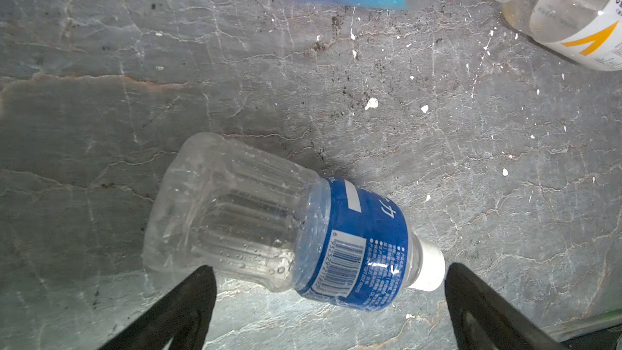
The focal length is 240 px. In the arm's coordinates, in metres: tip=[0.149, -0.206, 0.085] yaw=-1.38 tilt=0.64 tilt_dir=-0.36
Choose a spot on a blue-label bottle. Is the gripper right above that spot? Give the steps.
Blue-label bottle: at (294, 224)
Where the gripper would land: (319, 269)
Gap right in the image ≈ -0.012 m
Gap up in the image ≈ 0.019 m
Image right, in the arm's axes = (cos(yaw), sin(yaw)) = (cos(-1.38), sin(-1.38)) = (0.190, -0.982)
Image up, in the arm's axes = (-sin(yaw), cos(yaw)) = (0.982, 0.190)
Move = gap right × image right + gap up × image up = -0.012 × (0.190, -0.982) + 0.019 × (0.982, 0.190) = (0.016, 0.015) m
New position = tip + move = (0.149, -0.206) + (0.016, 0.015) = (0.165, -0.191) m
Distance to move = √(0.016² + 0.015²) = 0.022 m
Lined up (within 0.02 m)? 0.022 ≥ 0.02, so no
